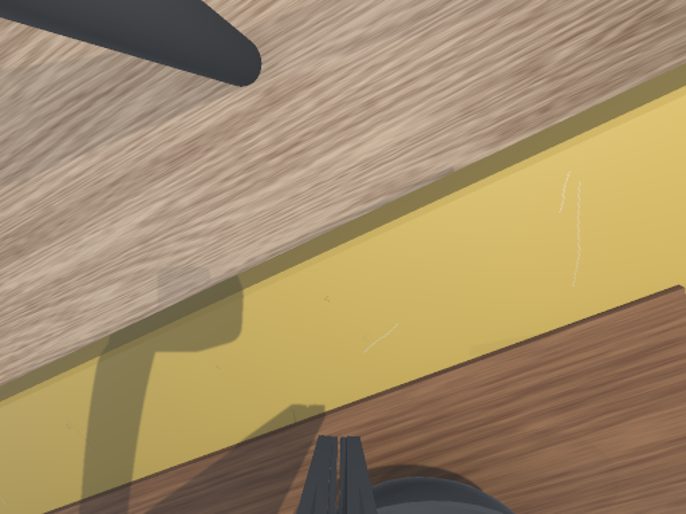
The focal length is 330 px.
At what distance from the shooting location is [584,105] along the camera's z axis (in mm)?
701

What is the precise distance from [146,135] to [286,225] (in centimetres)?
35.2

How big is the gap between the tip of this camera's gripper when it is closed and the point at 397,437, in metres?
0.05

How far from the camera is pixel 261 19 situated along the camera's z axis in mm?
643

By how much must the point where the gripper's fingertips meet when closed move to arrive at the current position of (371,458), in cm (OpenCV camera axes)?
(1.5, 3.5, 4.8)

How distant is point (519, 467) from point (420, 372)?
76 mm

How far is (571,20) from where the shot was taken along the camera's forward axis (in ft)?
2.11

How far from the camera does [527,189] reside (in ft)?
0.36

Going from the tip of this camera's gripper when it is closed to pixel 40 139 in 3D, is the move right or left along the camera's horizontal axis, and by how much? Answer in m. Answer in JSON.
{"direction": "left", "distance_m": 0.655}

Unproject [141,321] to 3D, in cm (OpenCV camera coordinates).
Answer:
(-9.4, 3.0, 15.7)

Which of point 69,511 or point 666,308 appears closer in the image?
point 666,308

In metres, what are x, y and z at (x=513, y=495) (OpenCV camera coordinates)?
(0.086, 0.120, 0.168)

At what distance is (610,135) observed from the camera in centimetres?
10.5

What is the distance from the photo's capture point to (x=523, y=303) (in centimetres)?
12.8

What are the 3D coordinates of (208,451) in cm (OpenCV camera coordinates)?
(-6.4, 9.3, 15.9)

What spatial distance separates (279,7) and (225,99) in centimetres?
20.1

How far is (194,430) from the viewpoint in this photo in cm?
15.4

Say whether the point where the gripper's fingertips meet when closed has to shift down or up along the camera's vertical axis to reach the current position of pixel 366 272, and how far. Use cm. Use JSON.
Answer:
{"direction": "up", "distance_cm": 5.4}

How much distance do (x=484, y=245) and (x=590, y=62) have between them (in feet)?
2.65

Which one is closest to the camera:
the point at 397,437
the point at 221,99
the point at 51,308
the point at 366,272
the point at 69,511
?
the point at 366,272

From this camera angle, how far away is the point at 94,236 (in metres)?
0.81

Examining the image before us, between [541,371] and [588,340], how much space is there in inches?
0.84

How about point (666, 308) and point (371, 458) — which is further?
point (371, 458)

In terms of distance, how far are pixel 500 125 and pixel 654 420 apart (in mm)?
699

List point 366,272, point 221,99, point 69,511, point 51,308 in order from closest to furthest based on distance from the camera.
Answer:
point 366,272 → point 69,511 → point 221,99 → point 51,308

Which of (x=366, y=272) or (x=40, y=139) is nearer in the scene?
(x=366, y=272)

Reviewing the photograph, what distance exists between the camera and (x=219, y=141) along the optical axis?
0.73 metres
